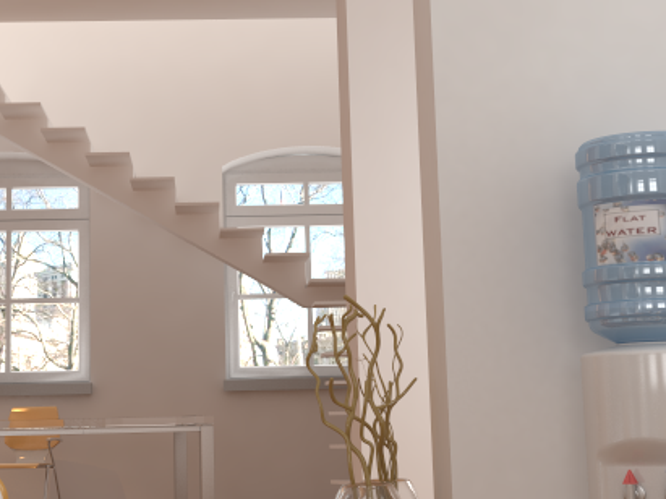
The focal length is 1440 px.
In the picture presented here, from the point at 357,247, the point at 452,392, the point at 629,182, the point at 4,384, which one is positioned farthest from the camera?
the point at 4,384

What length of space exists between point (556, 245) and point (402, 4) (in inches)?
112

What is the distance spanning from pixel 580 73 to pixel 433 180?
554 mm

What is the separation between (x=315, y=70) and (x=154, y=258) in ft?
6.16

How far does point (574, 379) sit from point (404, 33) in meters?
2.99

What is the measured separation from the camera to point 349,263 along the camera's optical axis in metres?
7.04

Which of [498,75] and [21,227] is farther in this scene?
[21,227]

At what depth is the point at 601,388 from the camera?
3.95 meters

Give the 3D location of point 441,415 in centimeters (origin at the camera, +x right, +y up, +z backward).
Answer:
(32, -50, -439)

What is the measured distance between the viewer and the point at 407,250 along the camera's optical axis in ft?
22.3

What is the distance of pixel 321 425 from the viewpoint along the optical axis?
34.8 ft

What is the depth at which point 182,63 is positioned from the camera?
10810mm

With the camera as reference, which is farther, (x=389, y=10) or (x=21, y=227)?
(x=21, y=227)

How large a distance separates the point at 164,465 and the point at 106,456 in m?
0.43

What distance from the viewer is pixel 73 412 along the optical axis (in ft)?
34.3

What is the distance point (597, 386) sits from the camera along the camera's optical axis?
13.0 ft

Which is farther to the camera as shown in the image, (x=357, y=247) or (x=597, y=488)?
(x=357, y=247)

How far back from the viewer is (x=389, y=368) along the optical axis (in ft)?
22.0

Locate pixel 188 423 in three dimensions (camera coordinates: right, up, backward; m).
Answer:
(-0.86, -1.03, -8.57)

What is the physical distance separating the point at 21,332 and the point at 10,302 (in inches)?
69.7

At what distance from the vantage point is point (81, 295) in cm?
1087

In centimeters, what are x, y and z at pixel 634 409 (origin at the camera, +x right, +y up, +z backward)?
(79, -42, -388)

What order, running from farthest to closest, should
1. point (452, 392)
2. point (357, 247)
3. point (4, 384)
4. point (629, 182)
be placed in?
1. point (4, 384)
2. point (357, 247)
3. point (452, 392)
4. point (629, 182)
